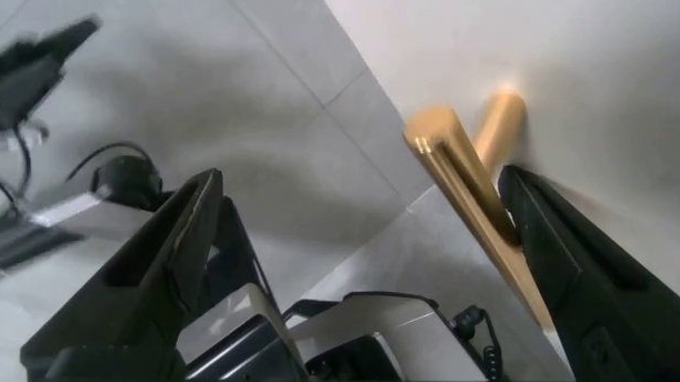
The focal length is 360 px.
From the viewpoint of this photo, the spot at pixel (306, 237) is eighty-seven centimetres away.
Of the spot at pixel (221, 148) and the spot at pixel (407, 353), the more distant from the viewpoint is the spot at pixel (221, 148).
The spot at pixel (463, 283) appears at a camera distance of seventy-seven centimetres.
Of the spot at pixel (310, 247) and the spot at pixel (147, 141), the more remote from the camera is the spot at pixel (310, 247).
